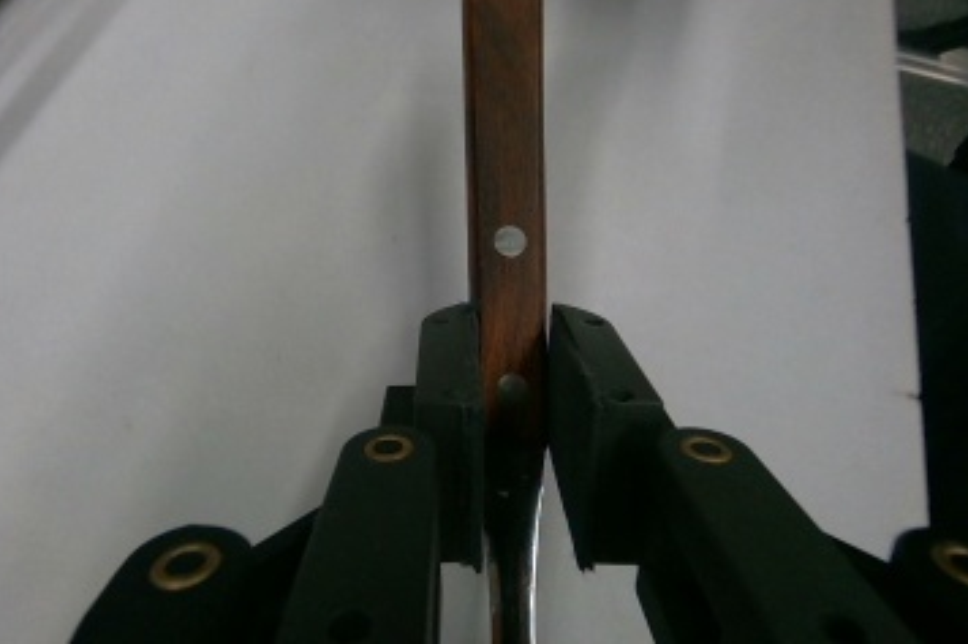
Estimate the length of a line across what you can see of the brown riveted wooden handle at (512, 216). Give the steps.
True size: about 1.2 cm
Endpoints: (468, 218), (541, 216)
Apparent size = sqrt((541 - 468)^2 + (218 - 216)^2) = 73 px
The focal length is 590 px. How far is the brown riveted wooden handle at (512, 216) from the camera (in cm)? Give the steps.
Distance = focal length * true size / apparent size = 590 * 1.2 / 73 = 9.7 cm
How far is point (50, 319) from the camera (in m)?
0.14
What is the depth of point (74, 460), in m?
0.12
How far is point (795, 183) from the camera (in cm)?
16.3
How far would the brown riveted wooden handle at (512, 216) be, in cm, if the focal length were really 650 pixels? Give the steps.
Distance = focal length * true size / apparent size = 650 * 1.2 / 73 = 10.7 cm
